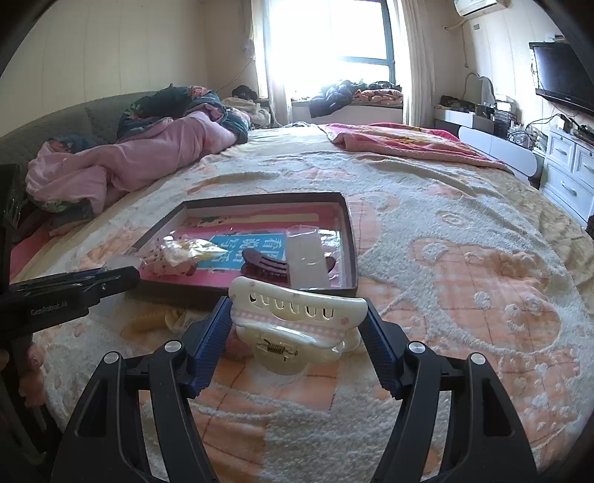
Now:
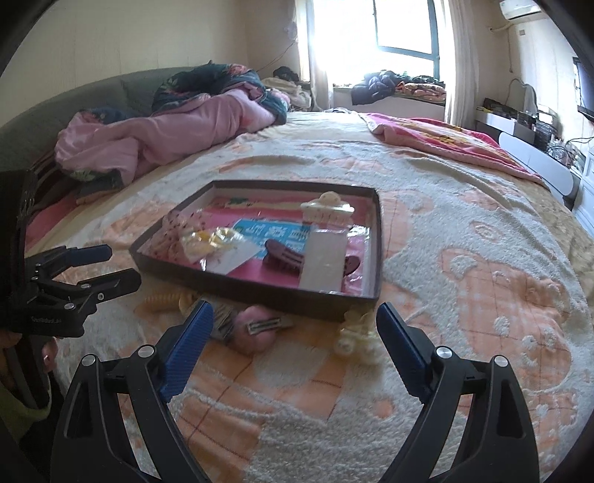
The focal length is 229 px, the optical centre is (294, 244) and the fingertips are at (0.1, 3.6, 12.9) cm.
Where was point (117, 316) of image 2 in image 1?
[105, 341]
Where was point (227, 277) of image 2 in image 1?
[212, 287]
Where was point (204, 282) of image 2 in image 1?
[188, 298]
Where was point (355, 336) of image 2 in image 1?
[341, 327]
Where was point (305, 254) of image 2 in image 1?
[284, 258]
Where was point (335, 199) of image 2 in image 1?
[302, 207]
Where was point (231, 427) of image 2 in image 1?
[236, 433]
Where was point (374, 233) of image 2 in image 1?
[344, 233]
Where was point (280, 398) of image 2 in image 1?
[279, 396]
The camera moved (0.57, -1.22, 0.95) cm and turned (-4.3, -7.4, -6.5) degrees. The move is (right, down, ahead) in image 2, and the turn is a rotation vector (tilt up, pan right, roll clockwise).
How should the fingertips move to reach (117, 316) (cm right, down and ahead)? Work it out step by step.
Match in image 1: (105, 341)
Lens distortion: too large to triangulate
Depth by eye ≈ 19.6 cm
Right of the camera ≈ -20.5 cm
Down from the camera ≈ 8.4 cm
From the fingertips = (right, down, depth) - fingertips = (-20.5, 8.4, 19.6) - (0.1, 3.6, 12.9) = (-20.6, 4.8, 6.7) cm
Between the fingers? no
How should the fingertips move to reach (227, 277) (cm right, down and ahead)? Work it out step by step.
Match in image 1: (212, 287)
Lens distortion: too large to triangulate
Depth by eye ≈ 19.6 cm
Right of the camera ≈ -6.0 cm
Down from the camera ≈ 2.9 cm
From the fingertips = (right, down, depth) - fingertips = (-6.0, 2.9, 19.6) - (0.1, 3.6, 12.9) = (-6.1, -0.7, 6.7) cm
Between the fingers? no
